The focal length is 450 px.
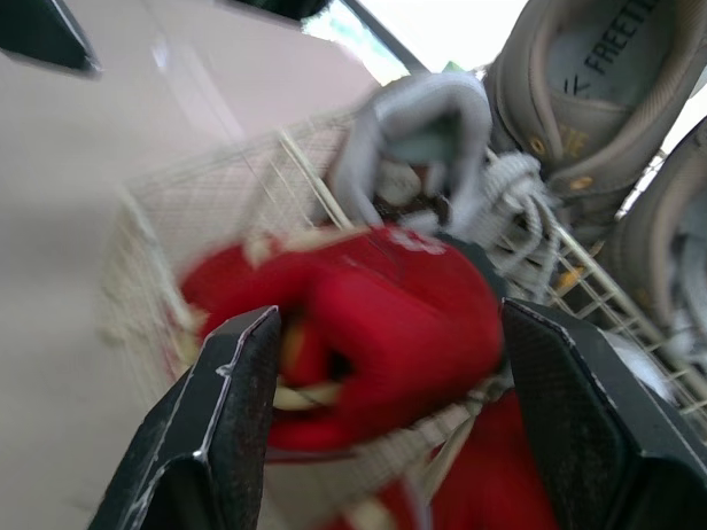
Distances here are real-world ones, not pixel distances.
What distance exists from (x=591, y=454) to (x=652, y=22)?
172 millimetres

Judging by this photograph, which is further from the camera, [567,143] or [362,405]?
[567,143]

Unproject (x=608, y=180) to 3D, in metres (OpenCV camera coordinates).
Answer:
(0.100, -0.033, 0.177)

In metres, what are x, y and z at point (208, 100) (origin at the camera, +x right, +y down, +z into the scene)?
(-0.148, -0.167, 0.457)

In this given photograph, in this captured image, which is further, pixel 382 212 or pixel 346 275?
pixel 382 212

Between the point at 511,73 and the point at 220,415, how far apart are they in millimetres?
179

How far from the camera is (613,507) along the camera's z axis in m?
0.06

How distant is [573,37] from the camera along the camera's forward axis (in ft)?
0.61

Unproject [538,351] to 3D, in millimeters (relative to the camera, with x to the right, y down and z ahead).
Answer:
(34, 16, 83)

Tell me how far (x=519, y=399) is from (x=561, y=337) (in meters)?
0.03

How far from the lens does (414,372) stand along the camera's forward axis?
96 millimetres

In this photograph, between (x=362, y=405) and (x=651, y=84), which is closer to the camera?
(x=362, y=405)

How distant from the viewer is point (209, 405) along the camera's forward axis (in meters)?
0.07

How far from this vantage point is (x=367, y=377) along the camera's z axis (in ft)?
0.31

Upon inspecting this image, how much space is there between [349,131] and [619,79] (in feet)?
0.36

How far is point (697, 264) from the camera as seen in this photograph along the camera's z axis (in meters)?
0.16

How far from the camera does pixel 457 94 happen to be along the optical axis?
6.37 inches

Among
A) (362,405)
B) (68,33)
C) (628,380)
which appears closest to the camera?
(628,380)

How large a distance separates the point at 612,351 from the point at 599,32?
6.44 inches

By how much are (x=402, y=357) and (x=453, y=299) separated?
23mm

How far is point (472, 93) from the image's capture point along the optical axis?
162mm

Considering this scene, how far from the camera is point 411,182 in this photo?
180 millimetres

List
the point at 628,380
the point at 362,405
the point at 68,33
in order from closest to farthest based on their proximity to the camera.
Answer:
the point at 628,380, the point at 362,405, the point at 68,33
